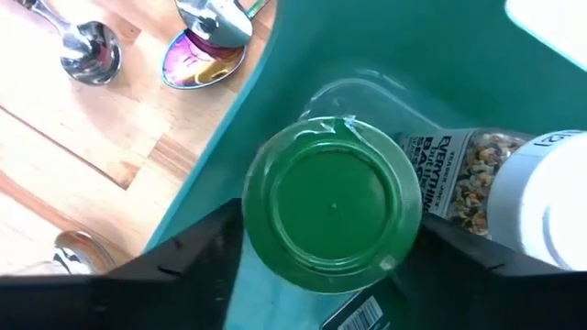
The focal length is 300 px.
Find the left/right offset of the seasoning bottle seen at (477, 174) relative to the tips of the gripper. right 5.3 cm
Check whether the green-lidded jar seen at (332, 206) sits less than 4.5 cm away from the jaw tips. yes
